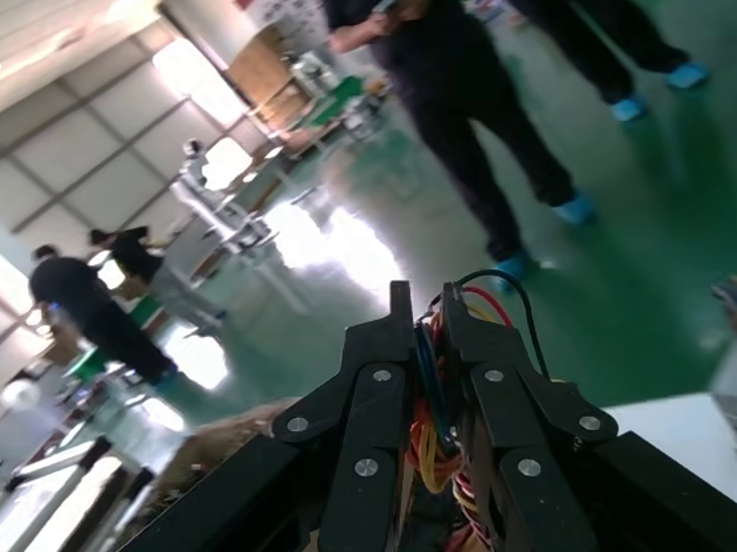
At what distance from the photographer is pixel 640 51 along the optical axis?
2.735 meters

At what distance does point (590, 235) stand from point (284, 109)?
7432 mm

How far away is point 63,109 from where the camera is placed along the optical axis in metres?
8.040

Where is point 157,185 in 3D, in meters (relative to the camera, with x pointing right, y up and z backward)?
(-3.075, 1.321, -8.576)

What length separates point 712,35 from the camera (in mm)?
3117

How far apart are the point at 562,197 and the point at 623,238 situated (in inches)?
12.81

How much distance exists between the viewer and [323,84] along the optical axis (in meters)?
8.987

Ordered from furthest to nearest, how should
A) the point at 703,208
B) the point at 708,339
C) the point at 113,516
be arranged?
the point at 703,208 → the point at 708,339 → the point at 113,516

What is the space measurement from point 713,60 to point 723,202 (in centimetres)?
121.7

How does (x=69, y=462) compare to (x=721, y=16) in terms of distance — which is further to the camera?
(x=721, y=16)

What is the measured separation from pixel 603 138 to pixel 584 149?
0.364 ft

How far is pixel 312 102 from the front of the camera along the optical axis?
359.73 inches

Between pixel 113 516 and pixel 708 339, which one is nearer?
pixel 113 516

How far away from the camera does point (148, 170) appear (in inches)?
335.76

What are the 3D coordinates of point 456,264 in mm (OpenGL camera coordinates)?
(466, 58, -3066)

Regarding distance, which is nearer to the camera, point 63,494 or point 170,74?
point 63,494

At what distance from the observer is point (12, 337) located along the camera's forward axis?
686.9 centimetres

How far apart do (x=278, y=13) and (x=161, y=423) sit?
6.314 meters

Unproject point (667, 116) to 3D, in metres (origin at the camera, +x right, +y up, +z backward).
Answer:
(1.478, 0.790, -2.830)

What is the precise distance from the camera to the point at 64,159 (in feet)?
26.030

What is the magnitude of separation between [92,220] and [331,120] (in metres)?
3.792

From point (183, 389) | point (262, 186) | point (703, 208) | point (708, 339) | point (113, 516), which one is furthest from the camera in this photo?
point (262, 186)

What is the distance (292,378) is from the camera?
11.351ft
